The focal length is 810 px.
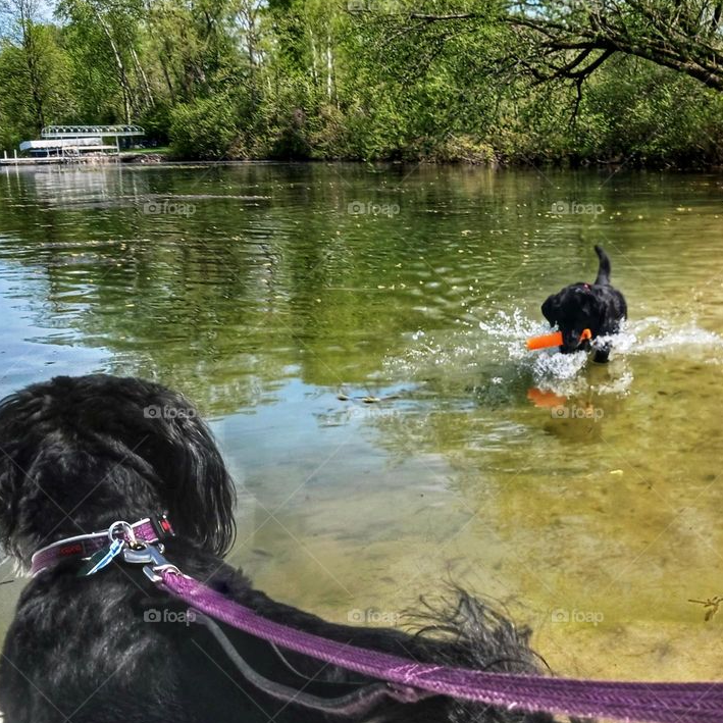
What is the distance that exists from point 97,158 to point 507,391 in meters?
48.6

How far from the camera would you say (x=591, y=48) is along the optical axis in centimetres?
1960

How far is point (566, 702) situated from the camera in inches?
48.5

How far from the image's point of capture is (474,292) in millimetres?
10268

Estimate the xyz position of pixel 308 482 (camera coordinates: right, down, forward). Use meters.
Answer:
(-0.32, 0.73, 4.85)

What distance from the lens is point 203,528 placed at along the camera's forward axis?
2459 millimetres

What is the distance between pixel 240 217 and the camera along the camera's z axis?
62.5ft

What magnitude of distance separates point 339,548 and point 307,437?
1490 millimetres

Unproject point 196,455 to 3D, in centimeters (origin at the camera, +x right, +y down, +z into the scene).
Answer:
(-50, 28, 242)

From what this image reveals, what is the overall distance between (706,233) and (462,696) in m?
14.9

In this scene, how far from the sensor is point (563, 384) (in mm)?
6822

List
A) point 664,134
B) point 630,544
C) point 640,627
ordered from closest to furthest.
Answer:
1. point 640,627
2. point 630,544
3. point 664,134

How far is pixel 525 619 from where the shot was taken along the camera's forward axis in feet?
11.5

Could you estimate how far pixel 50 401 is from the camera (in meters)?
2.32

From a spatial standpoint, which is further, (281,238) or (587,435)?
(281,238)

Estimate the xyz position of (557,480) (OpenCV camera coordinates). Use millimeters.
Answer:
(1186, 725, 4904)

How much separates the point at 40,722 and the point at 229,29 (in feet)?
176

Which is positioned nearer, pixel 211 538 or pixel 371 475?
pixel 211 538

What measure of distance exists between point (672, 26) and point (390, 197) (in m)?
8.13

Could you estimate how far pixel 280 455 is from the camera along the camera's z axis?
17.2ft

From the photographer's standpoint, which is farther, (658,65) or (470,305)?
(658,65)

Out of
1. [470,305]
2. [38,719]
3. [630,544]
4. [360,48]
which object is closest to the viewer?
[38,719]

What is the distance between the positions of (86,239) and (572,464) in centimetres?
1308
